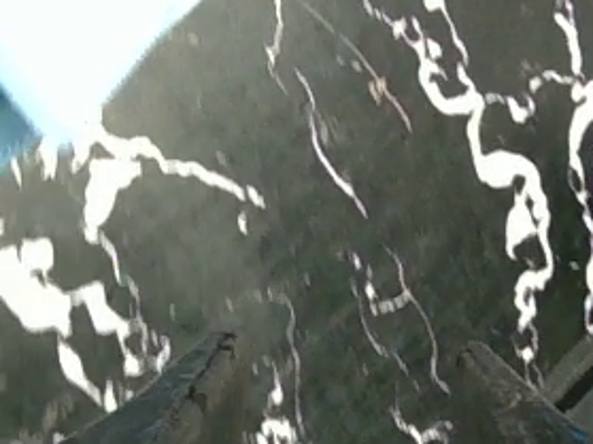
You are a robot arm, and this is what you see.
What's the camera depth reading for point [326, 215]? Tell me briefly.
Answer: 27.6 cm.
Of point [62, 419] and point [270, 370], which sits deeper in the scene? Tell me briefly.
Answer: Point [270, 370], it's more distant.
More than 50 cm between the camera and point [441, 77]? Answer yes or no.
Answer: No.
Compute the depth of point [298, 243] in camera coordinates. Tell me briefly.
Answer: Looks like 27.3 cm.
